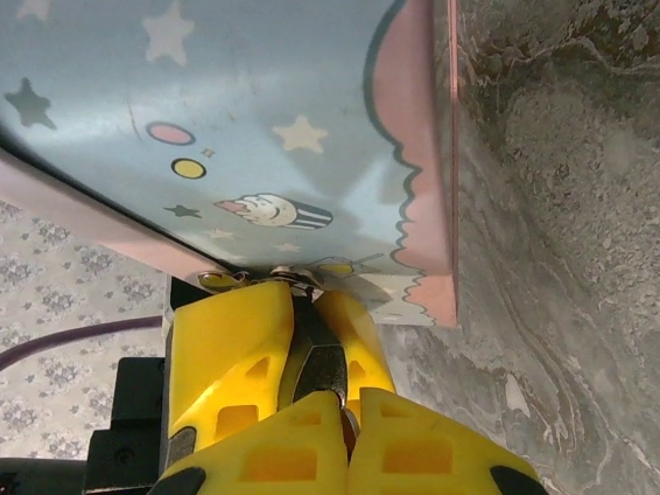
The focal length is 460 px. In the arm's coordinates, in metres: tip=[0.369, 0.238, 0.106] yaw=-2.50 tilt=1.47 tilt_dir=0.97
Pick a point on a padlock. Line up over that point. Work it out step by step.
Padlock: pixel (316, 367)
Going straight down, the gripper lands: right of the image
Error right in the image ~ -0.010 m
Error up in the image ~ 0.003 m
Image right, in the arm's axes = (cos(yaw), sin(yaw)) = (cos(-2.50), sin(-2.50)) = (-0.801, -0.598)
Image up, in the arm's axes = (-sin(yaw), cos(yaw)) = (0.598, -0.801)
Move = error right * image right + error up * image up = -0.010 * (-0.801, -0.598) + 0.003 * (0.598, -0.801) = (0.010, 0.004) m
New position = tip + move = (0.369, 0.238) + (0.010, 0.004) = (0.379, 0.242) m
Distance to move = sqrt(0.010**2 + 0.004**2) = 0.011 m
Lined up before moving (within 0.02 m)? 0.011 < 0.02, so yes
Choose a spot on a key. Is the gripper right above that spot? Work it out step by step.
Key: pixel (338, 413)
Going straight down, the gripper lands: right of the image
Error right in the image ~ 0.006 m (measured parallel to the ground, though from here the point appears left of the landing spot)
Error up in the image ~ 0.013 m
Image right, in the arm's axes = (cos(yaw), sin(yaw)) = (cos(-2.50), sin(-2.50)) = (-0.801, -0.598)
Image up, in the arm's axes = (-sin(yaw), cos(yaw)) = (0.598, -0.801)
Move = error right * image right + error up * image up = 0.006 * (-0.801, -0.598) + 0.013 * (0.598, -0.801) = (0.003, -0.014) m
New position = tip + move = (0.369, 0.238) + (0.003, -0.014) = (0.372, 0.224) m
Distance to move = sqrt(0.003**2 + (-0.014)**2) = 0.014 m
Lined up (within 0.02 m)? 0.014 < 0.02, so yes
